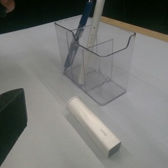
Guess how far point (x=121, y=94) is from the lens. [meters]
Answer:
0.255m.
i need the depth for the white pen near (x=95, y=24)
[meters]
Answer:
0.248m.
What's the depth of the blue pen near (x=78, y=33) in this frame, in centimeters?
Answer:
24.5cm.
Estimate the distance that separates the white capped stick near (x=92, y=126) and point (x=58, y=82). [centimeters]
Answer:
13.5cm.
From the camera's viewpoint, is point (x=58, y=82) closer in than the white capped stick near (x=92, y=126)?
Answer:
No.
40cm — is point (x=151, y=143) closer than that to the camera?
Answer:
Yes.
